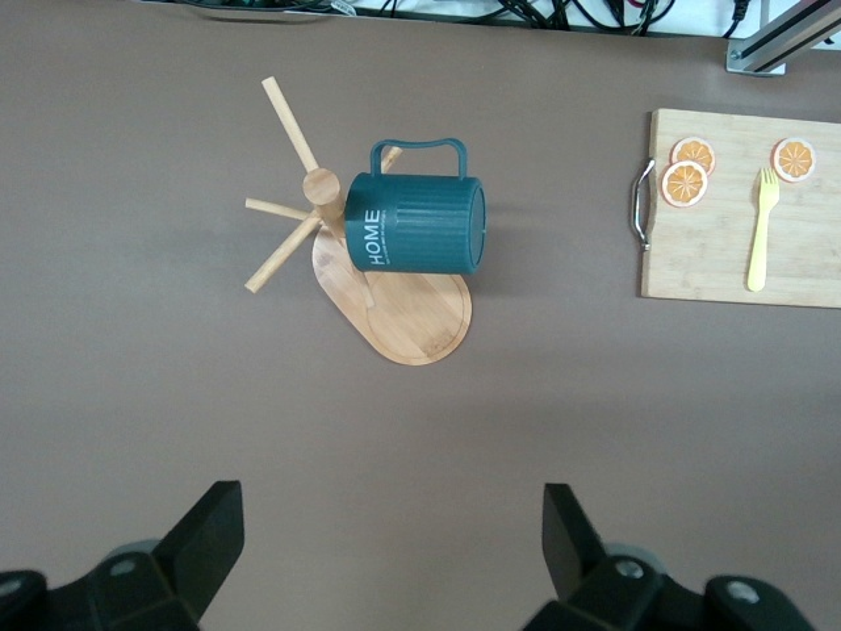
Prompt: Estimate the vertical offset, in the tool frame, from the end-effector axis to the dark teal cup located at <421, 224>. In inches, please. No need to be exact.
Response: Up 5 inches

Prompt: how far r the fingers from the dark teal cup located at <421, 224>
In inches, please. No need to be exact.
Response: About 10 inches

